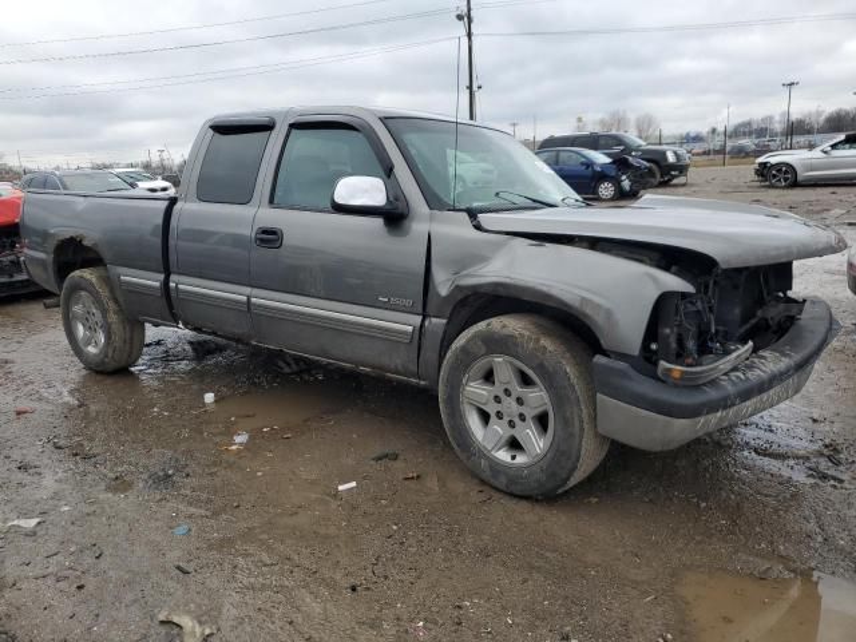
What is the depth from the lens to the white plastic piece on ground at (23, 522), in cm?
319.5
